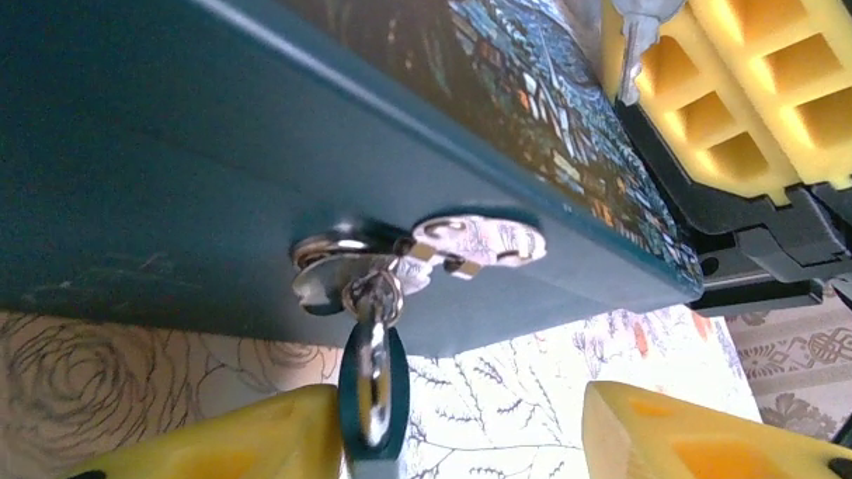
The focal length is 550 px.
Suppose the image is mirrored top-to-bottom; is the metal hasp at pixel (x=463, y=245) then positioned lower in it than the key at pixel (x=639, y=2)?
No

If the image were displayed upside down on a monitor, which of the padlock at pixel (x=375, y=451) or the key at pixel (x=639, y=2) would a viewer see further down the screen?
The key

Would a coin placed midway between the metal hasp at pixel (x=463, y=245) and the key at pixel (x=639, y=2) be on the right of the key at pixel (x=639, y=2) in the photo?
No

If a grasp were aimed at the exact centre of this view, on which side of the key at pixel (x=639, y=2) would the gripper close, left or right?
Left

